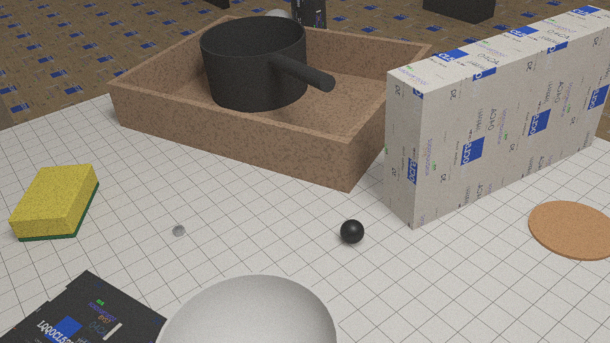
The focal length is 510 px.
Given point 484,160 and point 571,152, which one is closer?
point 484,160

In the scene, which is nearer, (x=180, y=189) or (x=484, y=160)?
(x=484, y=160)

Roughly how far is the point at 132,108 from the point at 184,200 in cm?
20.5

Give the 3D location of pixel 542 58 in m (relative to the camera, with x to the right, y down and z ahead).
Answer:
(0.246, -0.117, 0.525)

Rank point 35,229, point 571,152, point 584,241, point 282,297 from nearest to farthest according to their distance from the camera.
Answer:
point 282,297 < point 584,241 < point 35,229 < point 571,152

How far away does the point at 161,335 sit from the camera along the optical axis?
0.411 metres

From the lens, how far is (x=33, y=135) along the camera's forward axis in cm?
79.5

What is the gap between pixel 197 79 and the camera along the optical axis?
907mm

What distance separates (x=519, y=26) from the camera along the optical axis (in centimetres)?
263.8

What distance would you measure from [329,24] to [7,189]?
2.383 metres

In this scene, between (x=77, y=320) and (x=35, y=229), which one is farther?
(x=35, y=229)

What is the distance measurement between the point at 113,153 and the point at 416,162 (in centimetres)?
45.3

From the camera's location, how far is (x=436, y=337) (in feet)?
1.504

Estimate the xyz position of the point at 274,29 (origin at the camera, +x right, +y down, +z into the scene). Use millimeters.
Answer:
(-54, -247, 882)

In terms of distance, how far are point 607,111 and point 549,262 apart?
1.707 m

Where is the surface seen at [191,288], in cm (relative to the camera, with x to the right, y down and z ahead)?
(-11.7, 12.1, 52.4)

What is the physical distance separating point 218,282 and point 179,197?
22.1 cm

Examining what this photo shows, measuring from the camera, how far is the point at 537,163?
0.628 metres

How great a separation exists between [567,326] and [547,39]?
292 millimetres

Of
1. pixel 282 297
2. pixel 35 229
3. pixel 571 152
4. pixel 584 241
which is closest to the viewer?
pixel 282 297

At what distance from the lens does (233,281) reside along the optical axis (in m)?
0.457

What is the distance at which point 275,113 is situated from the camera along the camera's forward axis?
792 millimetres

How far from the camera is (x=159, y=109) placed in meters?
0.725
